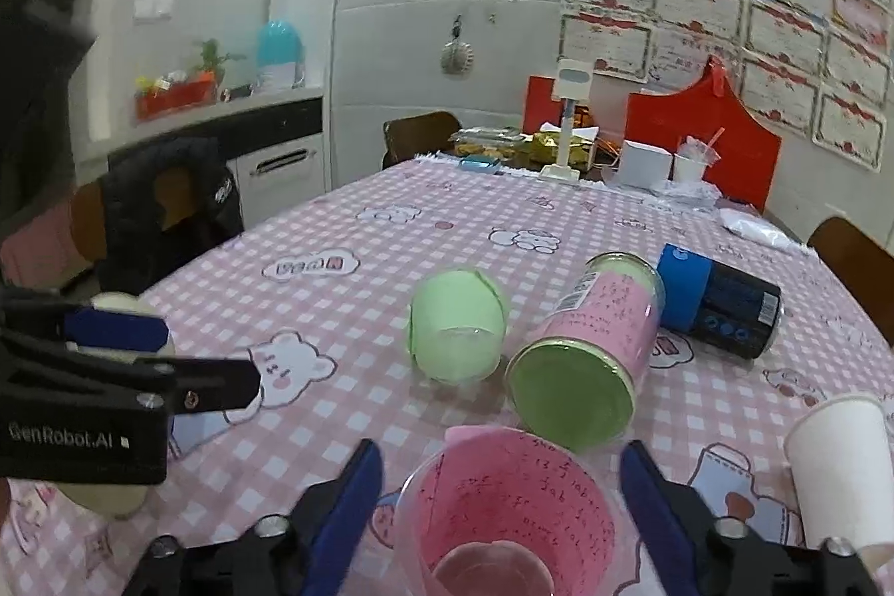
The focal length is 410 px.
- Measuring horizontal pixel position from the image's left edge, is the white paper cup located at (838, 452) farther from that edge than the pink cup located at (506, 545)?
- yes
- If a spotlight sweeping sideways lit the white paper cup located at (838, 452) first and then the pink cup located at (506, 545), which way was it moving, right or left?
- left
